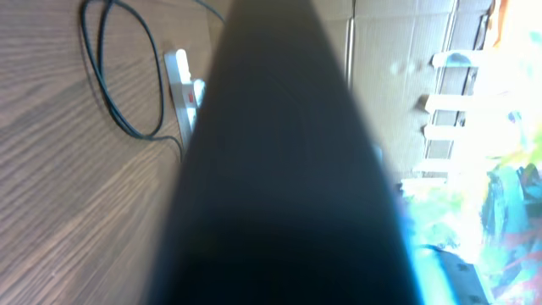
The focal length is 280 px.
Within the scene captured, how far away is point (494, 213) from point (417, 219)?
329mm

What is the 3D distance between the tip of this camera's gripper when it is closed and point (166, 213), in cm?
42.0

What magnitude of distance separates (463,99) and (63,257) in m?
1.153

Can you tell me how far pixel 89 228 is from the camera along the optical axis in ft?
0.921

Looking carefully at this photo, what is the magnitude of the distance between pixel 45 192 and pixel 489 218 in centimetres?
150.4

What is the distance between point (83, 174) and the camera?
276 mm

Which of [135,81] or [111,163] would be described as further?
[135,81]

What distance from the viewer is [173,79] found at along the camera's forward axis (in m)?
0.508

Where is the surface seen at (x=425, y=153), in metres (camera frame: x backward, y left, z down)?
(-1.053, -0.592, 0.003)

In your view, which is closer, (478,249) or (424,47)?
(424,47)

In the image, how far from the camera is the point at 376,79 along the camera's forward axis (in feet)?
3.046

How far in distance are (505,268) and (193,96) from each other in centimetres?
162.9

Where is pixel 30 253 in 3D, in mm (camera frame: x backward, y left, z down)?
(-215, 190, 80)

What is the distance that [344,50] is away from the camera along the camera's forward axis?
2.914 ft

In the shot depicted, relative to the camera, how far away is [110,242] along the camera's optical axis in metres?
0.314

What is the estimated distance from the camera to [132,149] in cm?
37.1

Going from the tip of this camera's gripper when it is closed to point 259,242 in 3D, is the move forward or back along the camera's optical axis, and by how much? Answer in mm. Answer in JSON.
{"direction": "back", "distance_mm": 43}

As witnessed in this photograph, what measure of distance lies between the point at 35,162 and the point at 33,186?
0.79 inches

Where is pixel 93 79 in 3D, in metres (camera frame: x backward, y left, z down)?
(-0.298, 0.195, -0.081)

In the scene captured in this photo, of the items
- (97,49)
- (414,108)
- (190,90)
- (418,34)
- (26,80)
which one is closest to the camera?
(26,80)

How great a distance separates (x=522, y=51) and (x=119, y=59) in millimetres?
1152

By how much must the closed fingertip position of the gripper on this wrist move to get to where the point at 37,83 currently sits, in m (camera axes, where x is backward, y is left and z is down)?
(-0.133, 0.196, -0.092)

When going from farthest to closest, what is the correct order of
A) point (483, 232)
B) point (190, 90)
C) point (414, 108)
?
point (483, 232) > point (414, 108) > point (190, 90)

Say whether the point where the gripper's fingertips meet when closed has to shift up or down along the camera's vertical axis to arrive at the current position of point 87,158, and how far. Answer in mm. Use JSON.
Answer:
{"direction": "up", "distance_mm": 28}

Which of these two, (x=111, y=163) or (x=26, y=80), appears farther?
(x=111, y=163)

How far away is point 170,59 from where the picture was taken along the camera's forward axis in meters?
0.493

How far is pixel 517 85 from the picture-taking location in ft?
3.049
